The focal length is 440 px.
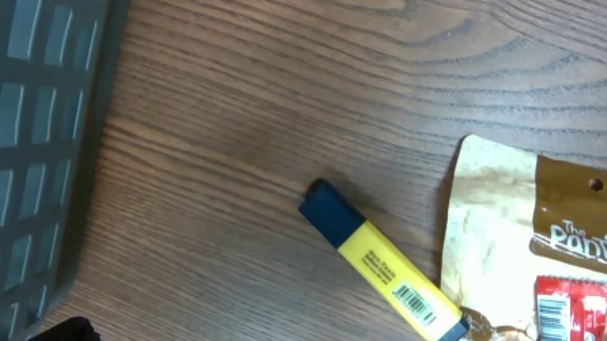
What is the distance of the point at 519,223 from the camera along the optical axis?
222mm

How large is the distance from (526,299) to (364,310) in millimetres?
95

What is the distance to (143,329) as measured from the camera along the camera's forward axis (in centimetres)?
29.6

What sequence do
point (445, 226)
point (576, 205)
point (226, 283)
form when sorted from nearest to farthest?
point (576, 205), point (445, 226), point (226, 283)

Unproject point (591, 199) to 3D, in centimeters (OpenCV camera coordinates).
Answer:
(15.7, 1.5, 22.9)

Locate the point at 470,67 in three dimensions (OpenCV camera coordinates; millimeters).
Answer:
(95, -59, 248)

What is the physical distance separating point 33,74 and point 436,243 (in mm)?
220

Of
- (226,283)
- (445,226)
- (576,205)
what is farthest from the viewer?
(226,283)

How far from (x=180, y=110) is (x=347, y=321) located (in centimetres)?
16.7

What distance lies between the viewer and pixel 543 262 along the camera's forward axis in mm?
219

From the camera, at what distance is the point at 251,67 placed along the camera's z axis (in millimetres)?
267

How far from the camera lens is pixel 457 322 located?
244 millimetres

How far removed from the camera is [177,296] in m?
0.29

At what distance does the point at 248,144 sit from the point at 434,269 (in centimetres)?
13.6

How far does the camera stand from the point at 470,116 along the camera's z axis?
0.821 ft

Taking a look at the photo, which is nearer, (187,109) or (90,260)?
(187,109)

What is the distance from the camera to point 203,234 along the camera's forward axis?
0.28 m

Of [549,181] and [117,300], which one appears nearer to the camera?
[549,181]

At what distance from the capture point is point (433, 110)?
25.3cm

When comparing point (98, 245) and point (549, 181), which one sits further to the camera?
point (98, 245)

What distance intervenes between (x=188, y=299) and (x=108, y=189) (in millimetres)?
87

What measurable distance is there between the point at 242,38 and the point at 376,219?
0.13 meters

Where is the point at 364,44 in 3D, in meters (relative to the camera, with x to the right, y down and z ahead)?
(0.035, -0.073, 0.256)
